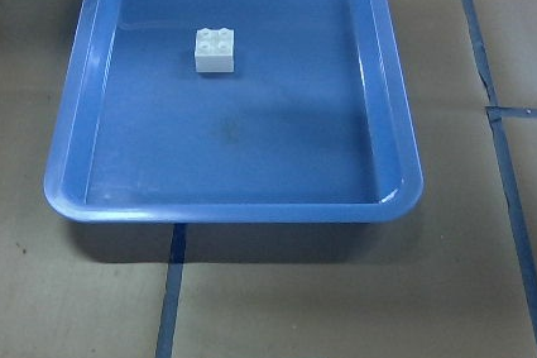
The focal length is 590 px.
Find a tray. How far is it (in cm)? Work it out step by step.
Pixel: (298, 135)
Opposite edges: (67, 74), (401, 74)
Size in the image = 401 - 67 = 334 px
Actual size ≈ 26.5 cm
Depth = focal length · actual size / size in the image = 590 · 26.5 / 334 = 46.8 cm
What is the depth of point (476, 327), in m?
0.373
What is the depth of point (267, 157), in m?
0.456
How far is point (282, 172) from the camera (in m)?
0.447
